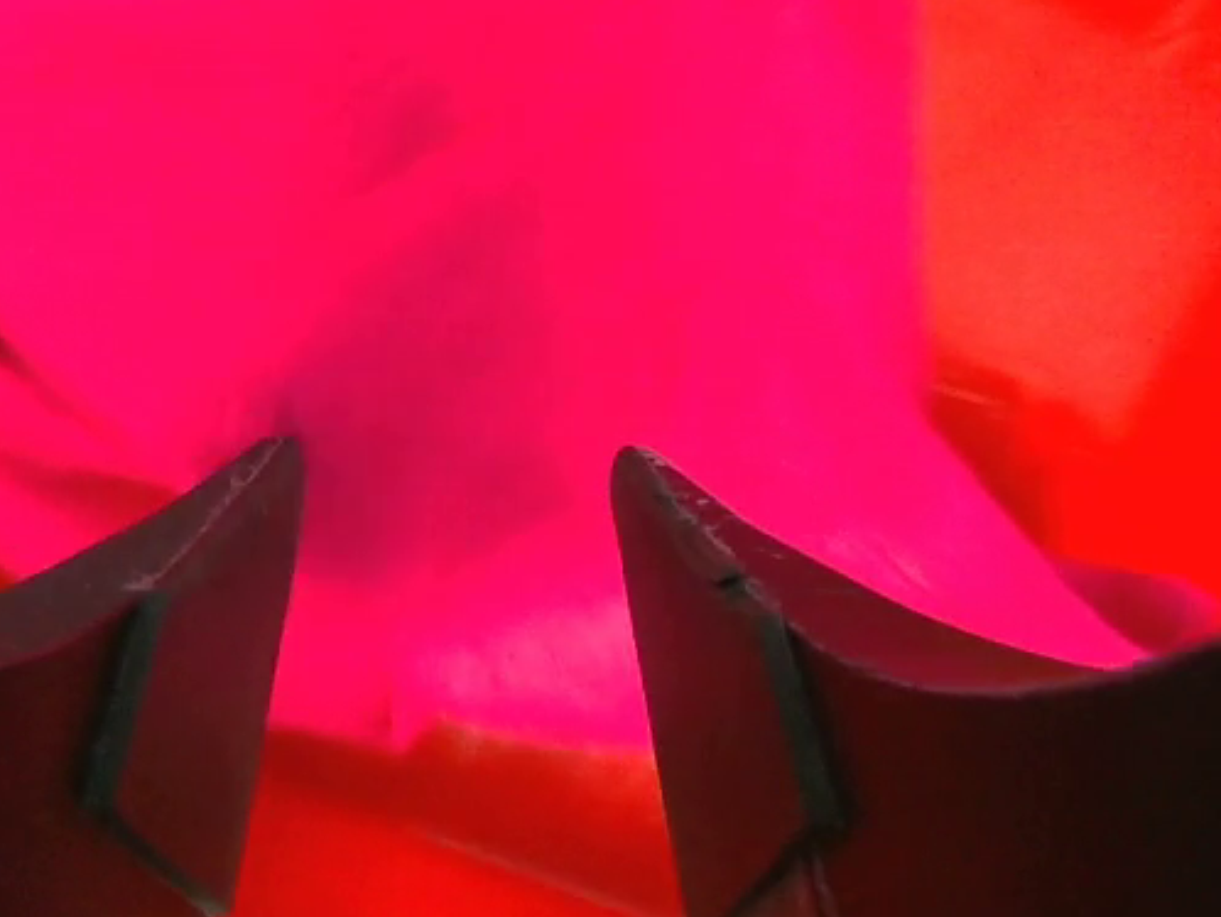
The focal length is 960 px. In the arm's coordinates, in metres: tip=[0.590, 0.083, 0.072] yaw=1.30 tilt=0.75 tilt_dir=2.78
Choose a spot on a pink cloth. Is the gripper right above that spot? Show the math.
Pink cloth: pixel (425, 111)
Spot straight below the gripper: (449, 446)
Gap right in the picture ~ -0.004 m
Gap up in the picture ~ 0.057 m
Picture right, in the arm's axes = (cos(yaw), sin(yaw)) = (cos(1.30), sin(1.30)) = (0.267, 0.964)
Picture up, in the arm's axes = (-sin(yaw), cos(yaw)) = (-0.964, 0.267)
Move = gap right * picture right + gap up * picture up = -0.004 * (0.267, 0.964) + 0.057 * (-0.964, 0.267) = (-0.056, 0.011) m
Goal = tip + move = (0.590, 0.083) + (-0.056, 0.011) = (0.534, 0.094) m
Distance to move = sqrt((-0.056)**2 + 0.011**2) = 0.057 m
Lined up (within 0.02 m)? 0.057 >= 0.02, so no
